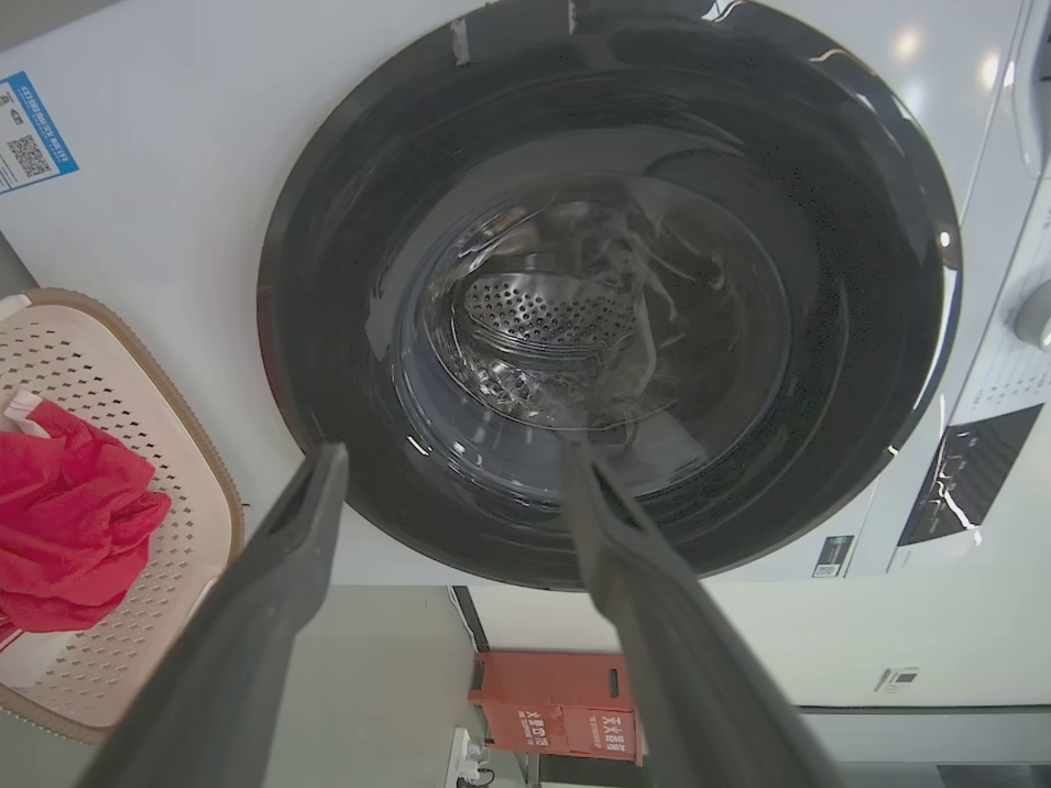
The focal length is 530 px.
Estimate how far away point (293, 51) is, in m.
0.312
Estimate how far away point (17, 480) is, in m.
0.389
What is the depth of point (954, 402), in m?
0.385
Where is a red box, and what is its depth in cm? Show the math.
Position in the image: (557, 703)
Edges: (555, 754), (557, 653)
Apparent size = √((557 − 555)² + (754 − 653)²) = 101 px
Real size ≈ 29.6 cm
Depth = focal length × real size ÷ apparent size = 530 × 29.6 ÷ 101 = 155.3 cm
